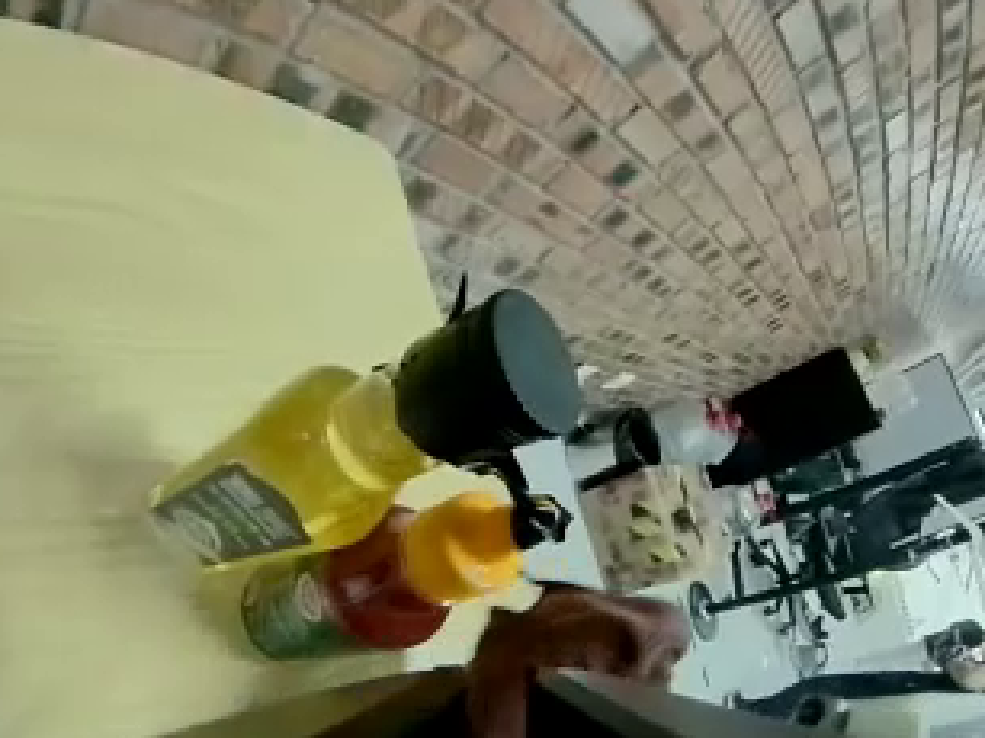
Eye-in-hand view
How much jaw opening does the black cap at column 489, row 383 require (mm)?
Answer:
Best guess: 38 mm.
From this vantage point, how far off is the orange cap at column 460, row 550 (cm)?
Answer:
About 13 cm.
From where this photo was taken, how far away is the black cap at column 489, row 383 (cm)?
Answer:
I'd estimate 9 cm.
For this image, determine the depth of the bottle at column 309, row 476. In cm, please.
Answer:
The bottle at column 309, row 476 sits about 13 cm away.
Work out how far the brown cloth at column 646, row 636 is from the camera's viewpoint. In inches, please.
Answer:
About 7 in.
